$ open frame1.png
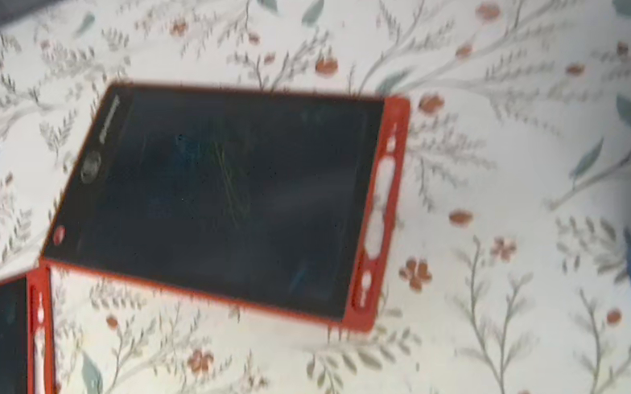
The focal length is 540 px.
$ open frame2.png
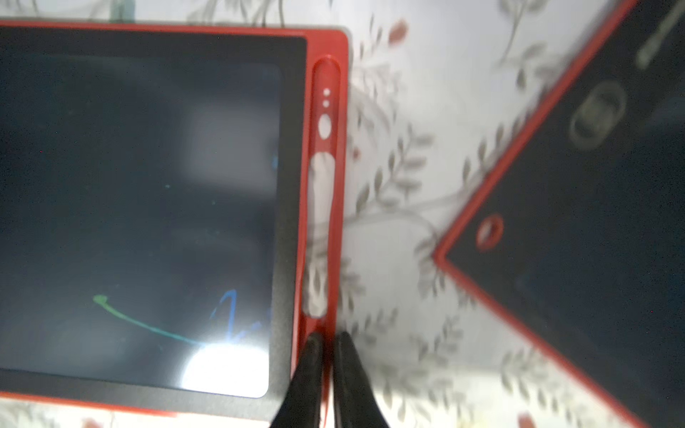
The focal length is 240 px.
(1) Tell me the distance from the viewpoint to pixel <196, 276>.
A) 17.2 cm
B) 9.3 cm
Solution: B)
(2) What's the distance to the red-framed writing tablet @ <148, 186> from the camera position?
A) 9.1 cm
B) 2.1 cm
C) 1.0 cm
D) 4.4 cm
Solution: A)
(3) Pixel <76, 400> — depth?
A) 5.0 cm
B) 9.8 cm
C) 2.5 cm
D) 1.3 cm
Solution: B)
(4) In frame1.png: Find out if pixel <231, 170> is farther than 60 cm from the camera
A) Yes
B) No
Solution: B)
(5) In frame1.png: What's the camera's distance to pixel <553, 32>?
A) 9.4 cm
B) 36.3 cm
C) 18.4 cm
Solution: B)
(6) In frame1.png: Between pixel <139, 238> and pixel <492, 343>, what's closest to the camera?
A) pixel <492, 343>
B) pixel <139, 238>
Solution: A)
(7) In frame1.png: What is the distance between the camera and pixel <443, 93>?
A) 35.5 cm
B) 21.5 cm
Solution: A)
